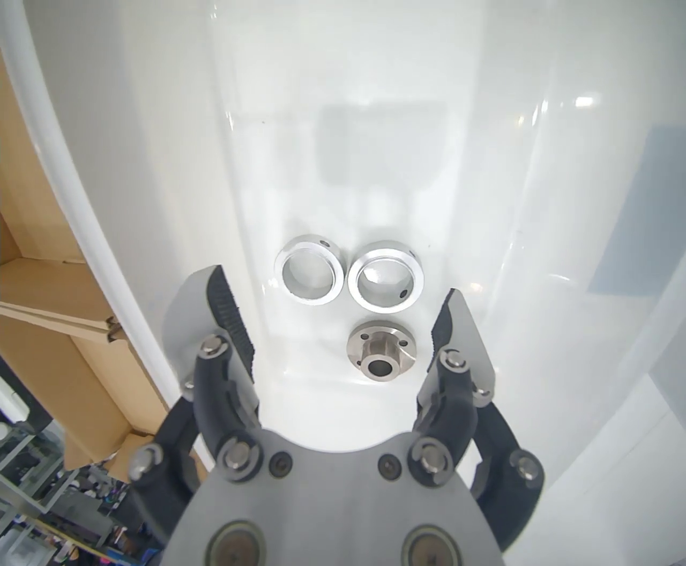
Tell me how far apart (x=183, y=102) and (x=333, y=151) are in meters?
0.095

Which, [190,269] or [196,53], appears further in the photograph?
[190,269]

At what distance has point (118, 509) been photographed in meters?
2.263

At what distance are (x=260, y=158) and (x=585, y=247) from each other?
20.3cm

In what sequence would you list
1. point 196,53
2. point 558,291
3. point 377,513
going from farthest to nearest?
1. point 558,291
2. point 196,53
3. point 377,513

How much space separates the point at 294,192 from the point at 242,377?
0.118m

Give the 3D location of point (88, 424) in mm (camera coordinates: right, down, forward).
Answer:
(-349, 195, 336)

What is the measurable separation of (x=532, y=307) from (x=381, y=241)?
0.113 metres

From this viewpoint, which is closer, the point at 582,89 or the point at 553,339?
the point at 582,89

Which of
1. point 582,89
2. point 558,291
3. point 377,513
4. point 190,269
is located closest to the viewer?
point 377,513

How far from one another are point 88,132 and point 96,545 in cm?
431.8

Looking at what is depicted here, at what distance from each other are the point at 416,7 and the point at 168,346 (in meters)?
0.178

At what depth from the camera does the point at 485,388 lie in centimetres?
8.1

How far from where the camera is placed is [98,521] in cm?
249.1

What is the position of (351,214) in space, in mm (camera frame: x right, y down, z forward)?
(11, -46, 163)

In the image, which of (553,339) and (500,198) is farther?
(553,339)

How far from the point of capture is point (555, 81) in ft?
0.367

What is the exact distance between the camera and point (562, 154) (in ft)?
0.412

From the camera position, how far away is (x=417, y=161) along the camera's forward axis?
5.58 inches

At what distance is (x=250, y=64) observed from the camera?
0.131 meters

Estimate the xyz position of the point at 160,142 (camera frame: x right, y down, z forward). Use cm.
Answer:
(-11.3, -9.3, 16.0)

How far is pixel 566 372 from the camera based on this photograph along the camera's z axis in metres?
0.193

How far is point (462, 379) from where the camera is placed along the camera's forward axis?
0.260ft
